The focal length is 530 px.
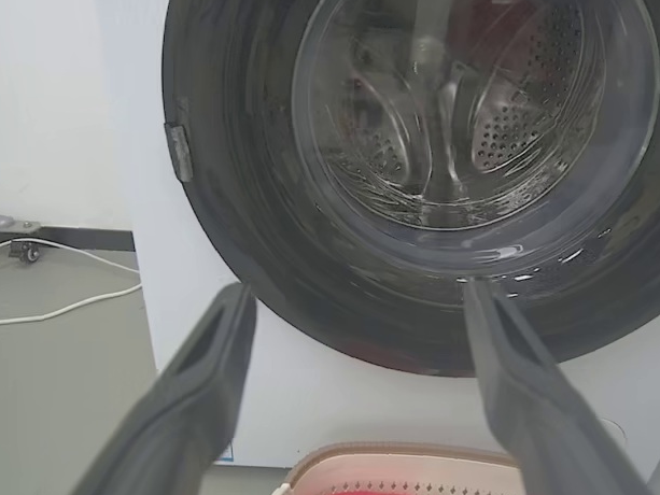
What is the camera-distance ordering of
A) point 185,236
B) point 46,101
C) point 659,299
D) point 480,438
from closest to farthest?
point 659,299 → point 185,236 → point 480,438 → point 46,101

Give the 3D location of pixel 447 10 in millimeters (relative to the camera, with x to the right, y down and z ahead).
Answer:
(95, -194, 427)

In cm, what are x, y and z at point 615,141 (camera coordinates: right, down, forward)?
(25.9, -9.7, 46.0)

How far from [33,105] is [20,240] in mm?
293

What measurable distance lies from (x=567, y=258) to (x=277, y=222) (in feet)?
0.876

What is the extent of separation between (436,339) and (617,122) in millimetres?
258

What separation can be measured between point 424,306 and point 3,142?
1.024 meters

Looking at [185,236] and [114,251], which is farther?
[114,251]

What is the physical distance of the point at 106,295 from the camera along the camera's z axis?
3.503ft

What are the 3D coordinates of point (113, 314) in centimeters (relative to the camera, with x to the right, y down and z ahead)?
(-40.1, 12.6, 102.1)

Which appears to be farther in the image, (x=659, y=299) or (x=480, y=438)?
(x=480, y=438)

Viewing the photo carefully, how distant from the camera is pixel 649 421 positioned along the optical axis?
0.580 m

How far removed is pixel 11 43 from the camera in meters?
1.036

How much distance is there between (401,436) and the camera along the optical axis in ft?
2.029

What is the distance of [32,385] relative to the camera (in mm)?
851

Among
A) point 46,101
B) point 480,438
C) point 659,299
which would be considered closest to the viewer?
point 659,299

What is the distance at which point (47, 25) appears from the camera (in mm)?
1013

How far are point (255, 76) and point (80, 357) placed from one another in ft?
2.219

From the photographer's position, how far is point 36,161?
1.152 m

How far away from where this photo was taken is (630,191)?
1.444 ft

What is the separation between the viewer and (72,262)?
1.185 m

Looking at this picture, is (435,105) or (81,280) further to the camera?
(81,280)

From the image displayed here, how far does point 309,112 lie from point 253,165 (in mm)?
70
